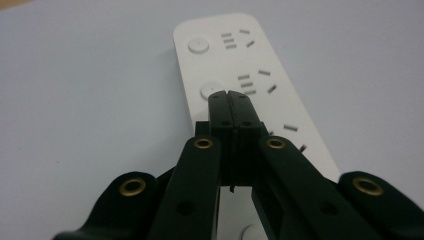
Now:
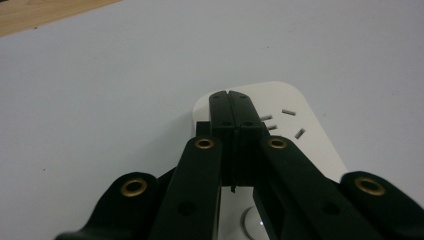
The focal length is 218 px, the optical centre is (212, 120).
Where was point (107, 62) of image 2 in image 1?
[115, 15]
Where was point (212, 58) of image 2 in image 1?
[198, 11]
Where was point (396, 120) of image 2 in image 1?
[345, 52]
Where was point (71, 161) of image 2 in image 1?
[89, 77]
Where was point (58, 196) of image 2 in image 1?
[80, 97]
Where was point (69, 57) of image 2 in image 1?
[86, 12]
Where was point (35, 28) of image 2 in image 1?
out of view
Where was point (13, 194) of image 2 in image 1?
[50, 96]
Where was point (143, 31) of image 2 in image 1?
out of view
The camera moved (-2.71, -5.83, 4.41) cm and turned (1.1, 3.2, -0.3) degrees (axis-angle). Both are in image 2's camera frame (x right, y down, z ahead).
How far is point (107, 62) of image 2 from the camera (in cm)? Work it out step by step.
Same point in image 1: (115, 15)
Lens distortion: small
Without the rotation = (115, 15) rotated by (-1.1, -3.2, 0.3) degrees = (102, 17)
Parallax in y = 17 − 62 = -45 px
Pixels from centre = 17 − 120 = -103 px
Depth = (focal length × move down − pixels from centre × move ahead) ÷ parallax = (218 × (-5.83) − (-103) × 4.41) ÷ (-45) = (-1270.94 − (-454.23)) ÷ (-45) = -816.71 ÷ (-45) = 18.1 cm
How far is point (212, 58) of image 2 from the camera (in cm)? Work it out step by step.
Same point in image 1: (198, 11)
Lens distortion: small
Without the rotation = (198, 11) rotated by (-1.1, -3.2, 0.3) degrees = (186, 16)
Parallax in y = 16 − 58 = -42 px
Pixels from centre = 16 − 120 = -104 px
Depth = (focal length × move down − pixels from centre × move ahead) ÷ parallax = (218 × (-5.83) − (-104) × 4.41) ÷ (-42) = (-1270.94 − (-458.64)) ÷ (-42) = -812.3 ÷ (-42) = 19.3 cm
